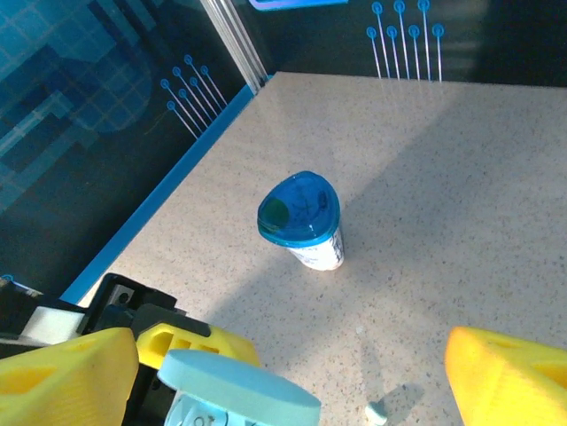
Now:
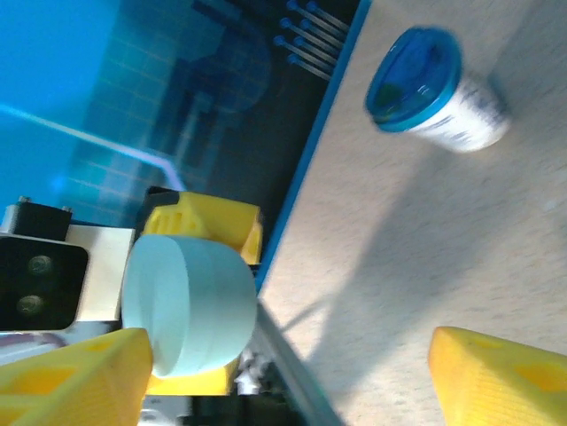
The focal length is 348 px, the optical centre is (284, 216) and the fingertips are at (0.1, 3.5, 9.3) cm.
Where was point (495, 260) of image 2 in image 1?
[317, 362]
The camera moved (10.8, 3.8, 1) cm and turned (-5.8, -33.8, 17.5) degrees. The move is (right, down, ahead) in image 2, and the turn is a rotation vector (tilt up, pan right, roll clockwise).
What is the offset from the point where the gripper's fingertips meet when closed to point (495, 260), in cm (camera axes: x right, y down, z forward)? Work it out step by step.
In image 1: (317, 362)
Lens distortion: small
Corrected for the turn = (317, 362) rotated by (5.8, 33.8, -17.5) degrees = (614, 303)
Shift in x = 614 - 495 = 119 px
Pixels from centre = 614 - 284 = 330 px
Depth = (focal length · move right - pixels from centre · move ahead) / shift = (348 · 10.8 - 330 · 1) / 119 = (3758.4 - 330) / 119 = 3428.4 / 119 = 28.8 cm
Right of the camera ≈ 17.7 cm
Down from the camera ≈ 3.7 cm
Offset = (right, down, depth) - fingertips = (17.7, 3.7, 28.8) - (0.1, 3.5, 9.3) = (17.6, 0.2, 19.5) cm
Between the fingers? no
